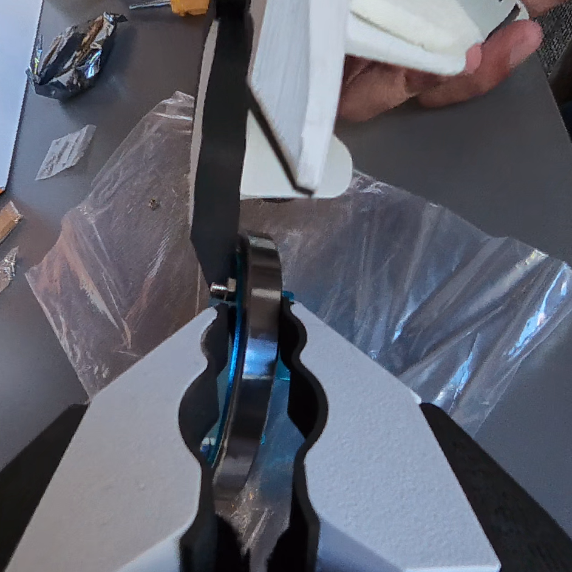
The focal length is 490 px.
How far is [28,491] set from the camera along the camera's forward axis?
2.76 inches

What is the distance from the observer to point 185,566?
6.3 cm

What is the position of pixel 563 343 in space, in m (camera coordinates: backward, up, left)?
(-0.156, -0.021, -0.085)

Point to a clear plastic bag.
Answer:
(403, 277)

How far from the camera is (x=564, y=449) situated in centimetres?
14.1

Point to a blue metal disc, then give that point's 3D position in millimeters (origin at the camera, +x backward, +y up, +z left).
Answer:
[255,359], at (-130, -22, 9)

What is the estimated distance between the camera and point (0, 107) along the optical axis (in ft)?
1.598

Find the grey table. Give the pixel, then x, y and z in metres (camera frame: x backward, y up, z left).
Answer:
(561, 404), at (-0.148, -0.038, -0.082)

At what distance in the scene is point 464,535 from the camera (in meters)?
0.067

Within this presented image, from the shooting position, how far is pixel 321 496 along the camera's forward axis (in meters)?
0.072

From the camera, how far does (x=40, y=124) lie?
1.535 ft

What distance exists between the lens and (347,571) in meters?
0.064
